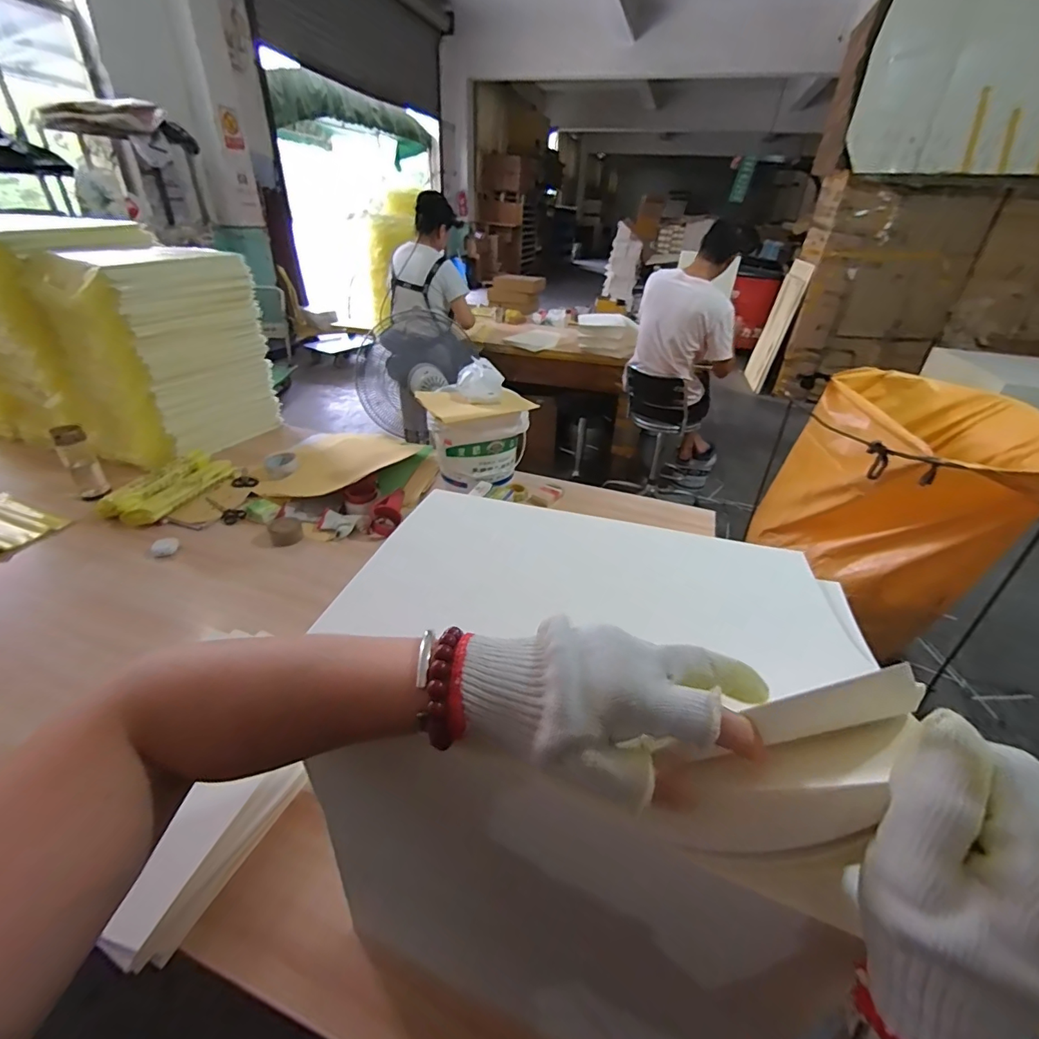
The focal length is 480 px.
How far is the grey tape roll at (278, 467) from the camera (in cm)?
142.0
